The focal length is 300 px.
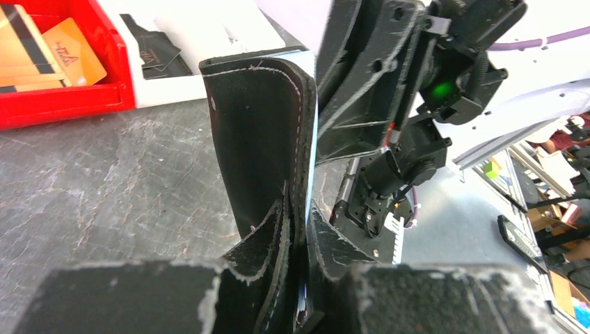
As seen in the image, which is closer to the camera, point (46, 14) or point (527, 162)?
point (46, 14)

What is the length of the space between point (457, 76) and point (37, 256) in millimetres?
399

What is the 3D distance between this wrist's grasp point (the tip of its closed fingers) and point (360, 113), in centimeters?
9.4

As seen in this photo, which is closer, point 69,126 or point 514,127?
point 69,126

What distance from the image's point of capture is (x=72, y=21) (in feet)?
1.072

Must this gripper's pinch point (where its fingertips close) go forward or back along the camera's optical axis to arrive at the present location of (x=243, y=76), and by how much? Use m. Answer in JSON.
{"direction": "back", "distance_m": 0.019}

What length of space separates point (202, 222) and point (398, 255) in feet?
1.007

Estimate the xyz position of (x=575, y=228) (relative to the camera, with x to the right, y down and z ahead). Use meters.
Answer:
(2.534, 0.560, 2.745)

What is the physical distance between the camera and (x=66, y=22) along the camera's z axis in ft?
1.070

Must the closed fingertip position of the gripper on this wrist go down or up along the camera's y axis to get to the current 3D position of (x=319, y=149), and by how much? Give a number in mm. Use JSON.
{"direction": "up", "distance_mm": 30}

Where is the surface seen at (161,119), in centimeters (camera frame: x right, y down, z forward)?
(-17.1, -6.0, 37.1)

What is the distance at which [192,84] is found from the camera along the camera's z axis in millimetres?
373

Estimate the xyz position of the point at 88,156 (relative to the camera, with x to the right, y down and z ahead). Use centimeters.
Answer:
(-21.3, -1.2, 30.0)

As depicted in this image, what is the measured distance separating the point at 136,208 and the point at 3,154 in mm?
116

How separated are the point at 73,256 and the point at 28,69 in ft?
0.626

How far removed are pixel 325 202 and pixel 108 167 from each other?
278 mm

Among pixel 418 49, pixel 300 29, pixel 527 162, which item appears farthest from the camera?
pixel 527 162

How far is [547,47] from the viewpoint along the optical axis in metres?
0.314

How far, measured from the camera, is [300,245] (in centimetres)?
9.7

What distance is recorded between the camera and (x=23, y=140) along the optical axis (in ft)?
0.905

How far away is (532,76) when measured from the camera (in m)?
0.337

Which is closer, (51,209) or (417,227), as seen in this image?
(51,209)

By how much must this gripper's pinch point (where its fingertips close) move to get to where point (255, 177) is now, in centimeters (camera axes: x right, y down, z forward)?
(-2.1, -1.3, 0.6)

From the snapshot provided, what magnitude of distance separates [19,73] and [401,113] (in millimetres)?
354

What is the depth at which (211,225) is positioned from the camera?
33.3 centimetres

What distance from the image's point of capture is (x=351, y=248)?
86 mm

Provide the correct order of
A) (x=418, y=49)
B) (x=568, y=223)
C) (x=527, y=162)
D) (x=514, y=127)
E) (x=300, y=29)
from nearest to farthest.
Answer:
1. (x=418, y=49)
2. (x=514, y=127)
3. (x=300, y=29)
4. (x=527, y=162)
5. (x=568, y=223)
